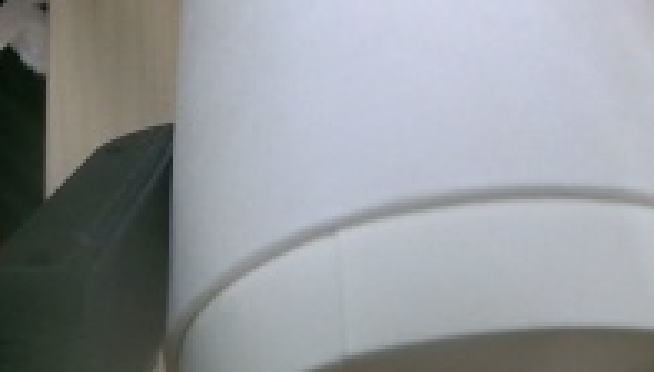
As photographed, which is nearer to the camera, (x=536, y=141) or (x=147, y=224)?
(x=536, y=141)

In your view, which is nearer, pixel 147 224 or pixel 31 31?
pixel 147 224

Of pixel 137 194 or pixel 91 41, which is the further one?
pixel 91 41

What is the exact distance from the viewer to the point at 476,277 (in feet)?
0.164

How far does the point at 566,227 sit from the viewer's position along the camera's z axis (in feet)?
0.170

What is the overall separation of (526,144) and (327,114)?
0.017 meters

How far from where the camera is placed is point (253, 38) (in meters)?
0.069

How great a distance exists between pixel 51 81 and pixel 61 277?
0.562 ft

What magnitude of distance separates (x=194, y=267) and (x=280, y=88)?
0.056ft

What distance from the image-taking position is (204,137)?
70 millimetres

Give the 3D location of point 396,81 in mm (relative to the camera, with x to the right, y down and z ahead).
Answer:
(6, -9, 60)

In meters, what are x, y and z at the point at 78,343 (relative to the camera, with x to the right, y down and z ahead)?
(-0.021, 0.013, 0.065)

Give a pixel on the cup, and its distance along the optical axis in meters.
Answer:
(449,61), 0.060 meters

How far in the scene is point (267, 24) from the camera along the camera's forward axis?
69 mm

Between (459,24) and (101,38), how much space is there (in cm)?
18.1

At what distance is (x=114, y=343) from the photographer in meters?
0.070

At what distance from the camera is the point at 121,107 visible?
0.697 ft

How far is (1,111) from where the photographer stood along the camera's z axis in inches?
12.37
